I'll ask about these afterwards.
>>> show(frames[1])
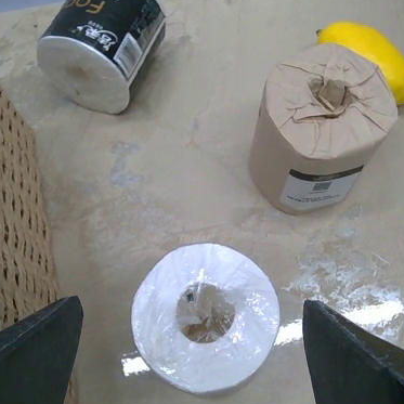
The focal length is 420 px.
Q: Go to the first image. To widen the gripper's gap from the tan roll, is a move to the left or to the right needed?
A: left
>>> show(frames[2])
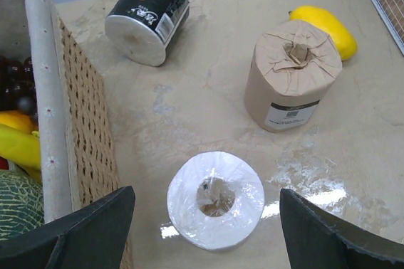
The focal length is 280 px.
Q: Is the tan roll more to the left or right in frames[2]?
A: right
